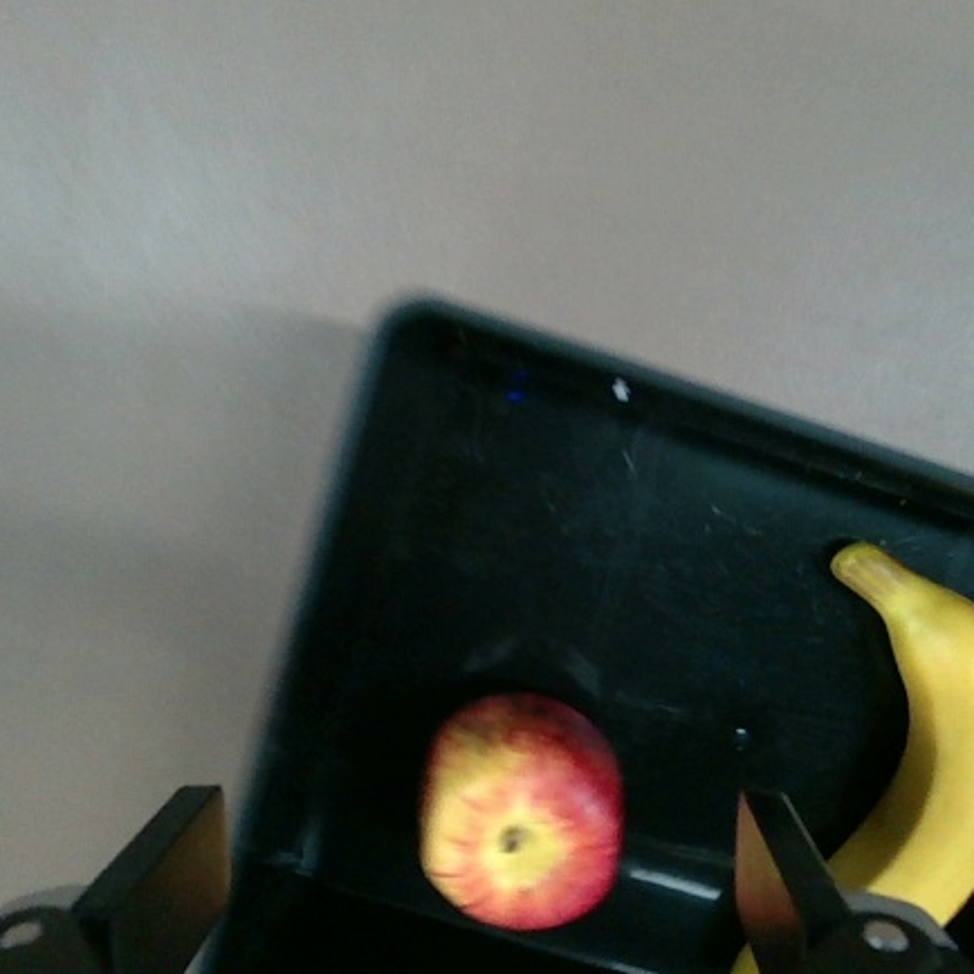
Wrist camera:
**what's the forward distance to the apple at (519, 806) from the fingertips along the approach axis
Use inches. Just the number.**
4.1

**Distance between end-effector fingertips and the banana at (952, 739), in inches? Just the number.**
7.7

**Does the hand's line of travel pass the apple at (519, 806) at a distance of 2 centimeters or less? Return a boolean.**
false

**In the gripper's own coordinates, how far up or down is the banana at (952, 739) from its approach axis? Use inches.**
1.0 down

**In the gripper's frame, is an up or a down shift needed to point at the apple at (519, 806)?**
down

